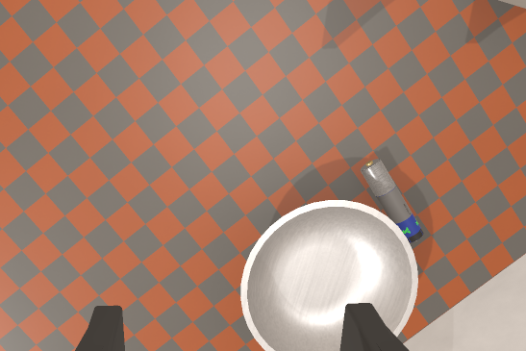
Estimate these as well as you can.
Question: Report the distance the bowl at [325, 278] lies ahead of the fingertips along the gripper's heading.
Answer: 11.8 centimetres.

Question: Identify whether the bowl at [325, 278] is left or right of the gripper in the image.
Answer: Right.

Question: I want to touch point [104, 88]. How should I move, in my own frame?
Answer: Left by 5.0 centimetres / up by 4.3 centimetres / forward by 13.3 centimetres.

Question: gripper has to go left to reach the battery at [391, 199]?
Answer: No.

